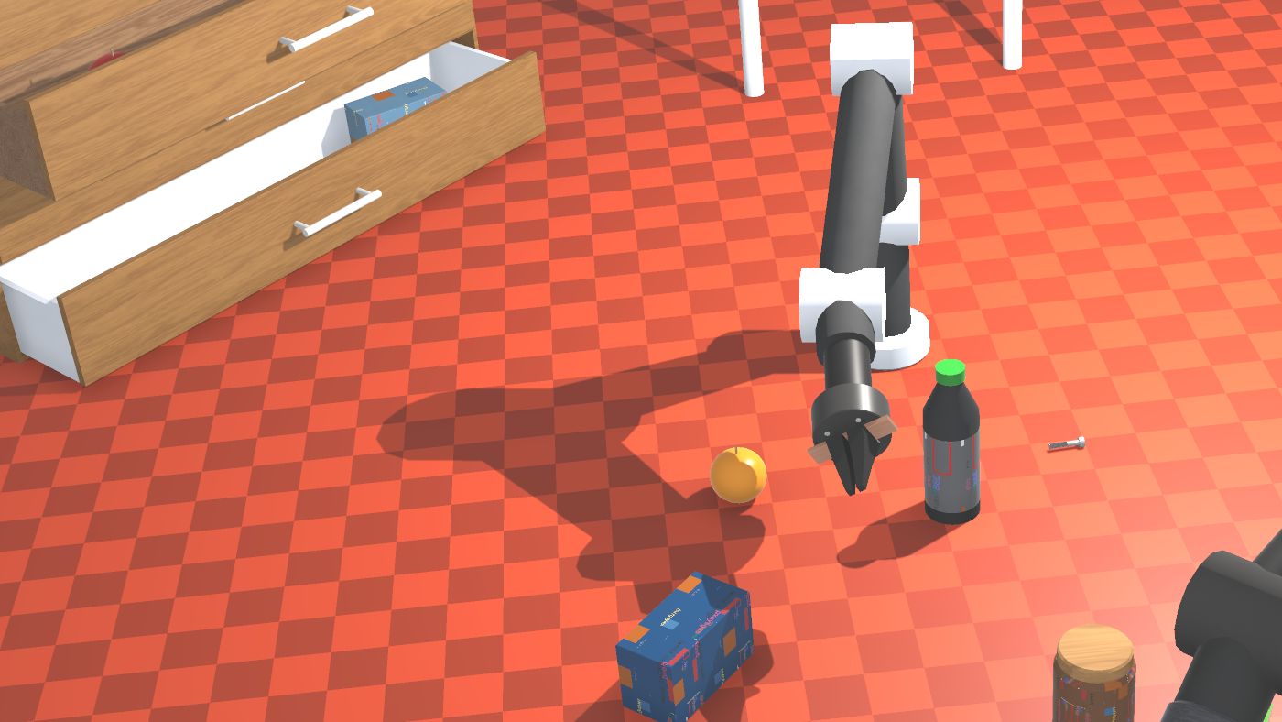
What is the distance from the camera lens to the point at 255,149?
2.956m

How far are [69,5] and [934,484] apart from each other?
44.33 inches

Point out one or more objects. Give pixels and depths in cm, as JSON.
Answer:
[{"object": "bolt", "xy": [1077, 442], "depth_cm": 230.1}, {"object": "bottle", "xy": [951, 448], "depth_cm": 215.9}]

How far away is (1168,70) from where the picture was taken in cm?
306.6

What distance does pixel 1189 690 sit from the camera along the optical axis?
4.432 ft

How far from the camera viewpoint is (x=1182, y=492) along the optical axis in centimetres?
222.2

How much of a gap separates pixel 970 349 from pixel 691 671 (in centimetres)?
68.4

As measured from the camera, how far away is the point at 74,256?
9.126ft

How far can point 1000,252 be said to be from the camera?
2673 mm

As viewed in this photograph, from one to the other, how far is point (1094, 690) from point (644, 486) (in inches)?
25.40

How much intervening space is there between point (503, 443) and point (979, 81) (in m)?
1.061

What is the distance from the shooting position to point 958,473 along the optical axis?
7.139 ft

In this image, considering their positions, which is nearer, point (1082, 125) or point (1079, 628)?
point (1079, 628)

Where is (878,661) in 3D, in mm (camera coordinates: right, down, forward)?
(228, 287, 2042)

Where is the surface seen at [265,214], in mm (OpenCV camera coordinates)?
(-479, -186, 2715)

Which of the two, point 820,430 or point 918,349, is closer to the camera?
point 820,430

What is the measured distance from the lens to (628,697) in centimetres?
200.7
